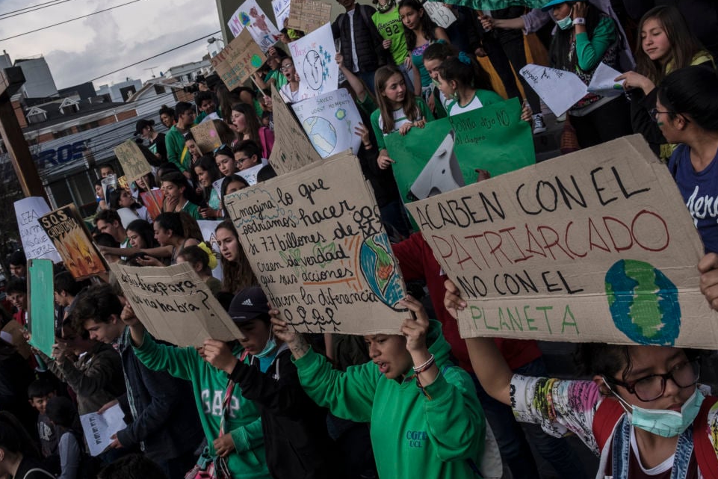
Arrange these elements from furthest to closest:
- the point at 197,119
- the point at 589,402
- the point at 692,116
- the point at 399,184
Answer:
the point at 197,119
the point at 399,184
the point at 692,116
the point at 589,402

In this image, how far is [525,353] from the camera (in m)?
3.36

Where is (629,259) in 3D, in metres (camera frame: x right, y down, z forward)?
(0.72, 0.05, 1.87)

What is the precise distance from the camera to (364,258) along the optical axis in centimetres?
271

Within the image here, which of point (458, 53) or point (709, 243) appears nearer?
point (709, 243)

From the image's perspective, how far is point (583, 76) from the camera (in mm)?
4952

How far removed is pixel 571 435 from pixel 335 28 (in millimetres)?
6635

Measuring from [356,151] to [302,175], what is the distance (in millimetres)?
3138

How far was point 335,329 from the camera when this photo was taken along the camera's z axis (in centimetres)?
295

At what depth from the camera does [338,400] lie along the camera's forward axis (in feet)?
10.1

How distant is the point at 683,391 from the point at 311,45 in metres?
5.64

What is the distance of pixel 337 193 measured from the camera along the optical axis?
2663 mm

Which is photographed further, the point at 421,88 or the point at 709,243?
the point at 421,88

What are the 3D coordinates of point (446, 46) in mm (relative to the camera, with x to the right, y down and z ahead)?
(649, -1436, 5133)

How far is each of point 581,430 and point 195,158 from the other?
29.3 feet

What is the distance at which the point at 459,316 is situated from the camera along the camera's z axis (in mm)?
2487

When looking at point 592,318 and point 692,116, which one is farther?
point 692,116

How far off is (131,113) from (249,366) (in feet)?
148

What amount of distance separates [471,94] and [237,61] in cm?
604

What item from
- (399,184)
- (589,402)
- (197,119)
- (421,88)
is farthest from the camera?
(197,119)

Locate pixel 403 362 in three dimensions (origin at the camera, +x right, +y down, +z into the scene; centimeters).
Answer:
(17, 48, 271)

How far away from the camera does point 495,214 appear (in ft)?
7.17

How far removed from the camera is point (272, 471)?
3.28 m
